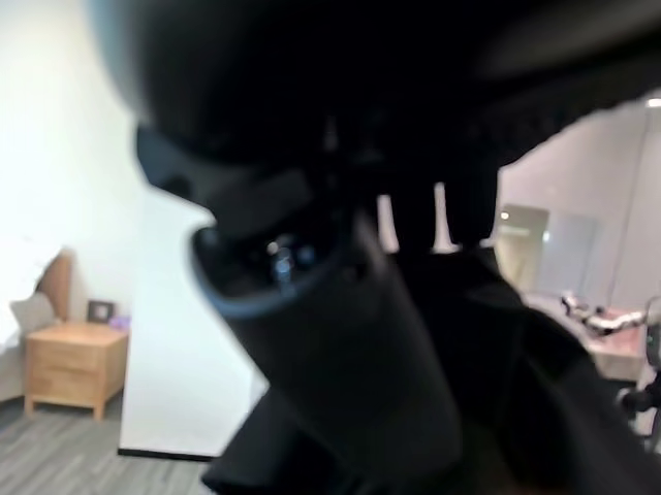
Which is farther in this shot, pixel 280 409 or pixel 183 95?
pixel 280 409

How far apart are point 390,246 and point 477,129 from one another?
41 mm

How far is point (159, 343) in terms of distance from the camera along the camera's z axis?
4.520 ft

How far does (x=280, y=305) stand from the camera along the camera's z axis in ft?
0.173

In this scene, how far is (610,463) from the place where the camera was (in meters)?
0.064

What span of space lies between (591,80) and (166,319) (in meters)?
1.550

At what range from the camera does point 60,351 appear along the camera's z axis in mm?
1575

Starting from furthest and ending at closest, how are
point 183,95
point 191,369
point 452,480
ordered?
point 191,369 > point 452,480 > point 183,95

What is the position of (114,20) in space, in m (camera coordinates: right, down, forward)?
(-0.028, -0.031, 0.041)

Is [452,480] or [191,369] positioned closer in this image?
[452,480]

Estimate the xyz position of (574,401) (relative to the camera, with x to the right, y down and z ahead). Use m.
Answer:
(0.054, 0.032, 0.069)

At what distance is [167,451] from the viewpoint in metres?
1.397

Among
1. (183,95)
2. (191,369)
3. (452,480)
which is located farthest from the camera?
(191,369)

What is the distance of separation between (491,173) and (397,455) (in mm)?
68

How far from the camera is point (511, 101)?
0.173 ft

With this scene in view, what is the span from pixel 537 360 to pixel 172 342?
5.059 feet

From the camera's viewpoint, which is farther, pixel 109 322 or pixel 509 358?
pixel 109 322

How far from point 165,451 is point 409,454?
5.688 feet

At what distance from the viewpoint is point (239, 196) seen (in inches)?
2.17

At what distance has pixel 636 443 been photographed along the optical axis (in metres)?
0.067

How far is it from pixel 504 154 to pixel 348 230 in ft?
0.121

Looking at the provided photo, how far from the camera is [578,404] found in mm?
69

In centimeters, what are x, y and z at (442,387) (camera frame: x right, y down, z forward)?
(2.4, 2.8, 6.7)
